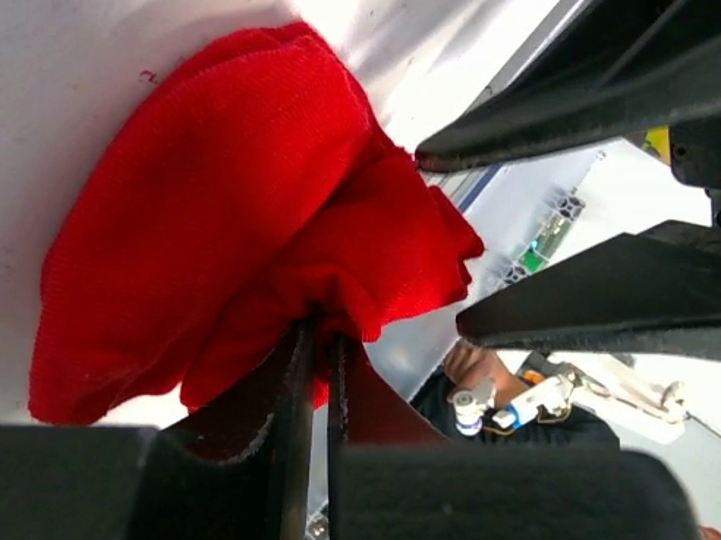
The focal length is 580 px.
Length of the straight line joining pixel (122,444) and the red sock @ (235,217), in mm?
74 mm.

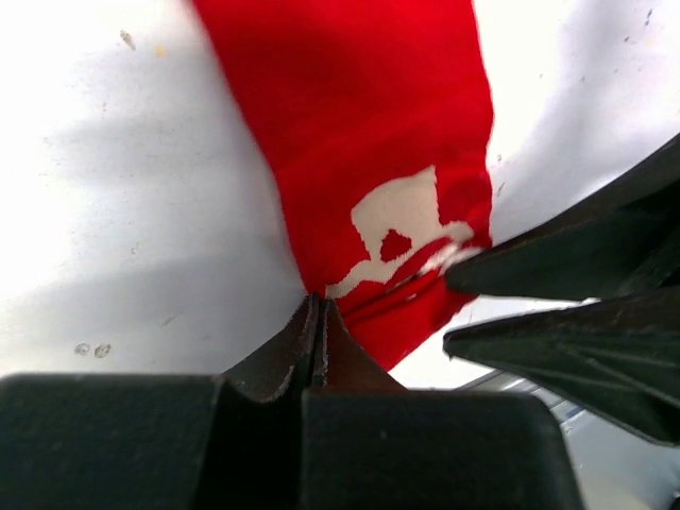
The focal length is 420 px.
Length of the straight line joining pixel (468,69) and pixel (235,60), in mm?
86 mm.

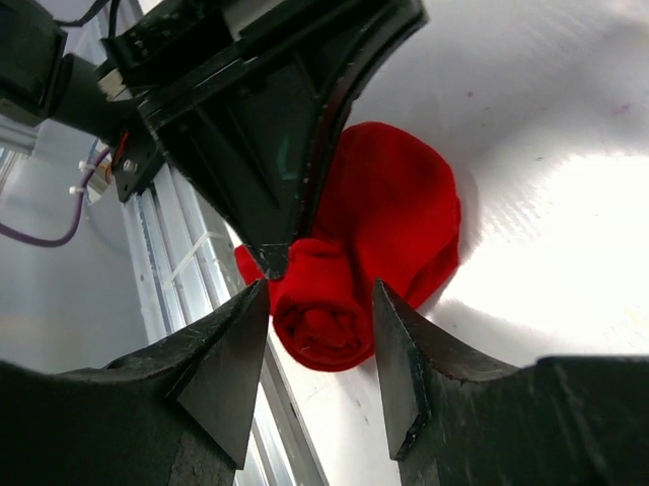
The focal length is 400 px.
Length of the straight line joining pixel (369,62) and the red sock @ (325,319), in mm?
95 mm.

